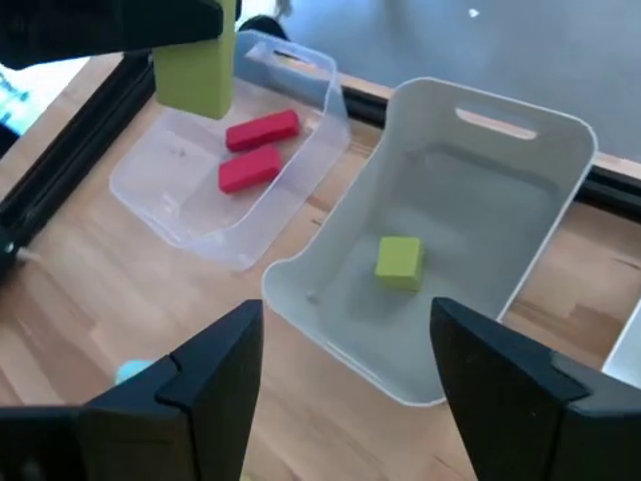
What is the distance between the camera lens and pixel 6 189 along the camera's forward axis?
0.586 meters

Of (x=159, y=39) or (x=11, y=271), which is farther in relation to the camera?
(x=11, y=271)

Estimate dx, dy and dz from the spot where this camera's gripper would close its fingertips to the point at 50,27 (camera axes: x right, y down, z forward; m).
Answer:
(-0.112, -0.100, 0.053)

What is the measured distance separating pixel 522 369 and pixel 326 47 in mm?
1962

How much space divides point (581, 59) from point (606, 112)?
0.767ft

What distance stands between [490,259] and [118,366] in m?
0.339

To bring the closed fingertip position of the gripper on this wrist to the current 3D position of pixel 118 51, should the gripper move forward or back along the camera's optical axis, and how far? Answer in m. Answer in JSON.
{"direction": "forward", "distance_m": 0.063}

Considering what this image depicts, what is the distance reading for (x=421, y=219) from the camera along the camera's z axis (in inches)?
14.01

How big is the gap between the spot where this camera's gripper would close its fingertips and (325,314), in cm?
24.2

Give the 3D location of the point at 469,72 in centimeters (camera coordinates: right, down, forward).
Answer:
(52.5, -59.1, 153.7)

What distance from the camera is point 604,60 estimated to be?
138.0 centimetres

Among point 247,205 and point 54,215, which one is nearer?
point 247,205

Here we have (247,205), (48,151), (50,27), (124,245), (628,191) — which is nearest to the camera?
(50,27)

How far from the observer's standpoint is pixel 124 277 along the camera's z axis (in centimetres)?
44.4

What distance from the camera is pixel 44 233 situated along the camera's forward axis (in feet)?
1.699

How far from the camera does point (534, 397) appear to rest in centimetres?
6.4

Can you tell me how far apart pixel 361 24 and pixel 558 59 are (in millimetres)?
792

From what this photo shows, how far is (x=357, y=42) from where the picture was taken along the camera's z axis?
1.790 metres

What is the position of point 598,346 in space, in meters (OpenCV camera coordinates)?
(0.178, 0.068, 0.279)

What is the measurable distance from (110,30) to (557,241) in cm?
30.5

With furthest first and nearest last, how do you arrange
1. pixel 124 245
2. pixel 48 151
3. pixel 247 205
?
pixel 48 151 → pixel 124 245 → pixel 247 205

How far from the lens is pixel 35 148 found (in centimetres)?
60.1

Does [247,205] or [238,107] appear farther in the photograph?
[238,107]

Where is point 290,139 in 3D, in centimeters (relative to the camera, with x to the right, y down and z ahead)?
(-3.1, -10.4, 44.9)

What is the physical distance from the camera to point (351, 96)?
16.70 inches

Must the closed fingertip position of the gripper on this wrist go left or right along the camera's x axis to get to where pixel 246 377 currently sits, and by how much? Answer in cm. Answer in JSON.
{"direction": "left", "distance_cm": 2.3}

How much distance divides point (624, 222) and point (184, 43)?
30.5 cm
